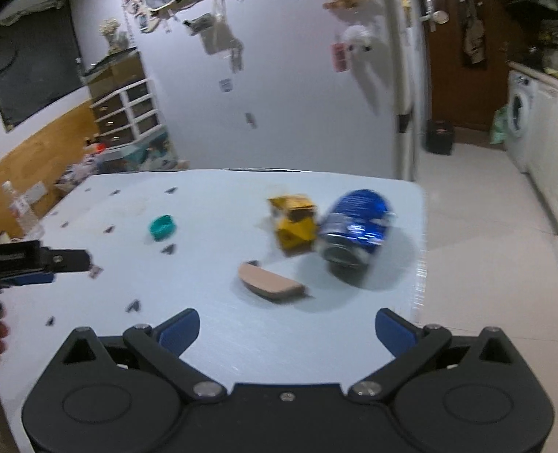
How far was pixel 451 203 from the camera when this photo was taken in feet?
4.858

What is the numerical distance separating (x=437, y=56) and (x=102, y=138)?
2895mm

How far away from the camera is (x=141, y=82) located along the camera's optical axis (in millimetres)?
1115

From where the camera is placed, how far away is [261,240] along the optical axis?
0.391 m

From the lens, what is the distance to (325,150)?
1044 millimetres

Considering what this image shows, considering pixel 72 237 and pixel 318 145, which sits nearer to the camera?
pixel 72 237

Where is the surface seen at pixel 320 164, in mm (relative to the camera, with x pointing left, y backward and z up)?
(-169, -1094, 254)

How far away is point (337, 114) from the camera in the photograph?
92.5 centimetres

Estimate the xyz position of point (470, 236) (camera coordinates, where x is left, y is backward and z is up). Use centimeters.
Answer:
(-106.0, -124.0, -3.9)

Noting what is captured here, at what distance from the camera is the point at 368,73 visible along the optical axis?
2.539 feet

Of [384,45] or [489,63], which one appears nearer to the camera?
[384,45]

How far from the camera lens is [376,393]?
2.01 inches

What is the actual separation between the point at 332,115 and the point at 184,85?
2.357 ft

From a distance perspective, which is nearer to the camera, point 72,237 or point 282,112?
point 72,237

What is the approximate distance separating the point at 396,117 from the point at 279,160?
1.748 feet

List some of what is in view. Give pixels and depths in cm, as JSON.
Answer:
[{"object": "pale blue table", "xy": [196, 282], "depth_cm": 35.1}, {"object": "teal bottle cap", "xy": [161, 227], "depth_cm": 47.4}, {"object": "big white fridge", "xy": [302, 100], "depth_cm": 94.3}, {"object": "blue can", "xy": [355, 228], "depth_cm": 28.9}, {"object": "squashed yellow carton", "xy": [294, 224], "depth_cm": 34.8}]

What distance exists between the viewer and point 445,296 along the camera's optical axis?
3.346 feet

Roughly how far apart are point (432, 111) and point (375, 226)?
283.8 cm
